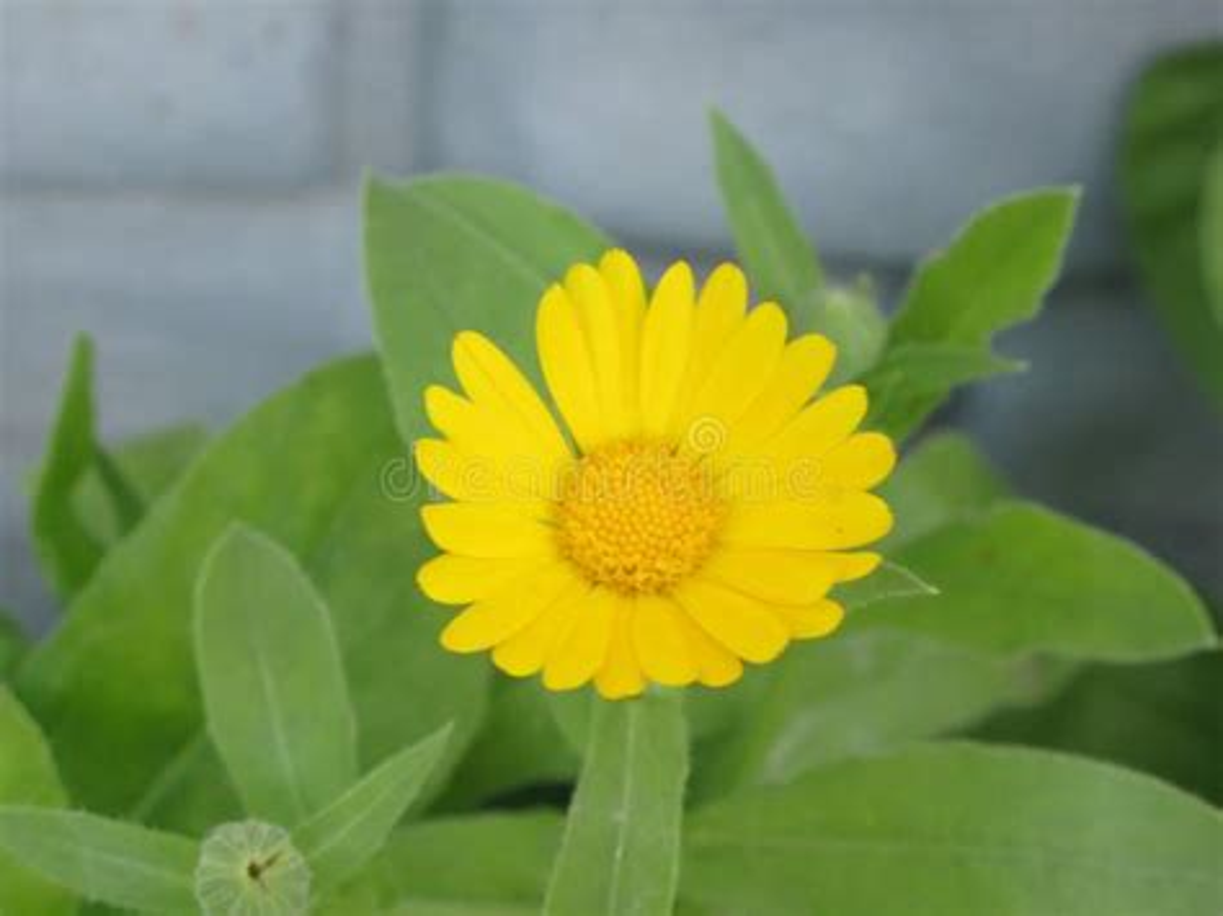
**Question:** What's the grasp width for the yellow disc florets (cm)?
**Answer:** 1.8 cm.

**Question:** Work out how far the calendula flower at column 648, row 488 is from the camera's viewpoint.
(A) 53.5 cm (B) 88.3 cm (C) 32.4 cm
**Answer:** C

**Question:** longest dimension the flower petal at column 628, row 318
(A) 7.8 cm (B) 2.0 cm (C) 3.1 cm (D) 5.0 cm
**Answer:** B

